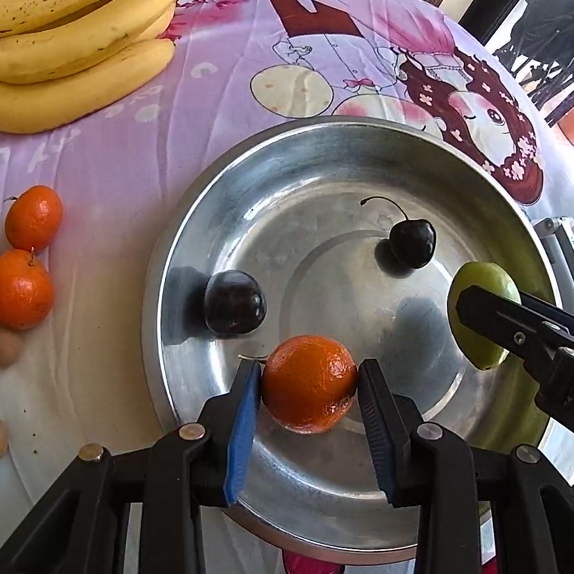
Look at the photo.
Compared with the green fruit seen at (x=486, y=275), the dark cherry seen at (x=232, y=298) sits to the left in the photo.
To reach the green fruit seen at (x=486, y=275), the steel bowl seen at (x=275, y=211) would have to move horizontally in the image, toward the right.
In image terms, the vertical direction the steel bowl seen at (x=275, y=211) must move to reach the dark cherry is down.
